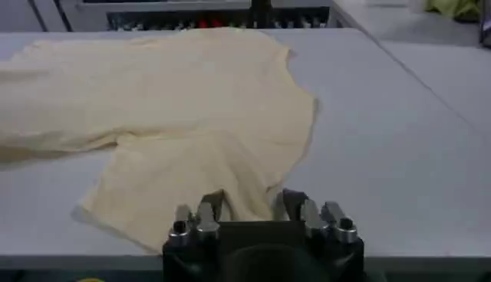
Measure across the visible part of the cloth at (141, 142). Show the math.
True span: about 32.0 cm
Edges: (37, 150), (309, 130)
Apparent span = sqrt((309 - 37)^2 + (150 - 130)^2) = 273 px
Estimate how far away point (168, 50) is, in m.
0.53
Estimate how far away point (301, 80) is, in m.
0.42
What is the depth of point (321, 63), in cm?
47.1
